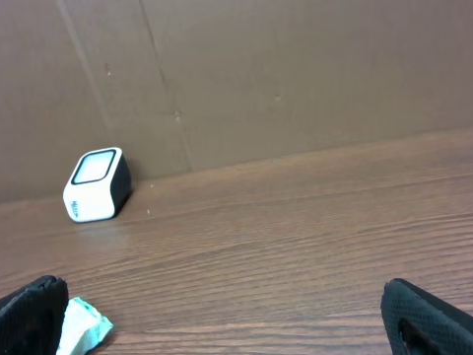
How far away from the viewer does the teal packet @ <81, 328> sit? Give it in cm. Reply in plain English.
The teal packet @ <81, 328> is at a depth of 30.2 cm.

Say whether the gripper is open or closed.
The gripper is open, with its two dark fingers far apart.

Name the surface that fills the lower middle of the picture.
A brown wood-grain surface

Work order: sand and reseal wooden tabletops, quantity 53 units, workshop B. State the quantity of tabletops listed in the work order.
The work order lists 53 units.

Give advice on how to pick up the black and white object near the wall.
Grip it gently by its opposite sides, keeping clear of the wall behind it.

